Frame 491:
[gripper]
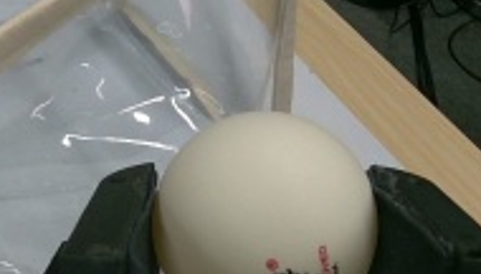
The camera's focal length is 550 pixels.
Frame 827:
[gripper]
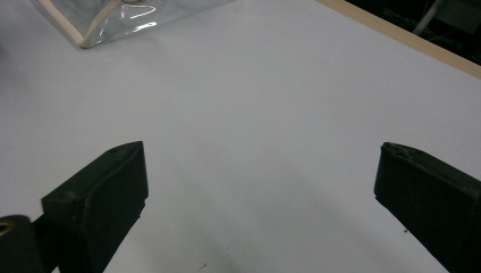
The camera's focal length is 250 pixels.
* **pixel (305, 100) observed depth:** 25cm
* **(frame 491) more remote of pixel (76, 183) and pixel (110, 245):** pixel (76, 183)
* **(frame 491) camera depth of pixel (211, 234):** 8cm
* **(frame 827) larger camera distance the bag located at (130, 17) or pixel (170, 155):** the bag located at (130, 17)
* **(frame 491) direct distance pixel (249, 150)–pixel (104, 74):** 32cm
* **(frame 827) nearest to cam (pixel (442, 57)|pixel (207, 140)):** pixel (207, 140)
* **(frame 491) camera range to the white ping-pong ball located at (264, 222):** 8cm
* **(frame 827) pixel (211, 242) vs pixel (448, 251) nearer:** pixel (448, 251)
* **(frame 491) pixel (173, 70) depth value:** 40cm
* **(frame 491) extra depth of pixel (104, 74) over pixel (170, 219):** 30cm
